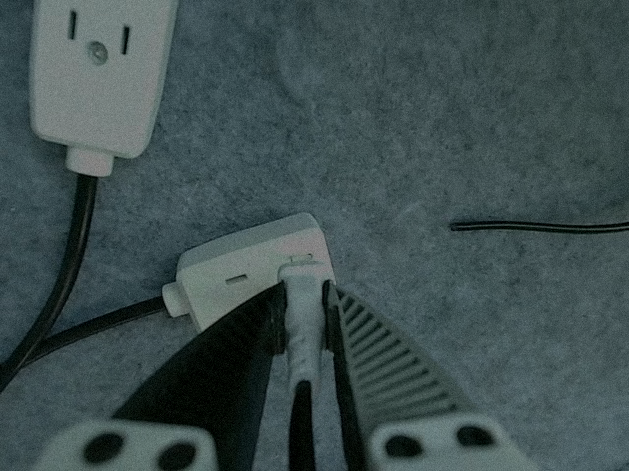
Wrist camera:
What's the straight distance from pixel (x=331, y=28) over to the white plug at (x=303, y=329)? My estimate is 9.5 cm.
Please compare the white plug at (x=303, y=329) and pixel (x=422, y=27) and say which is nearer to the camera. The white plug at (x=303, y=329).
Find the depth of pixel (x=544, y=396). 22.2 cm from the camera.
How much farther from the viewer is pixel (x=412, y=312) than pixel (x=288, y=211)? Just about 2.5 cm.
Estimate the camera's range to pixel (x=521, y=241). 18.6 cm.
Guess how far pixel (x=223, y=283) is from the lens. Looks like 15.4 cm.
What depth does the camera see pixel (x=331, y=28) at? I'd say 14.3 cm.
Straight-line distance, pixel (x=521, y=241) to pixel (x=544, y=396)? Around 9.0 cm, point to point.
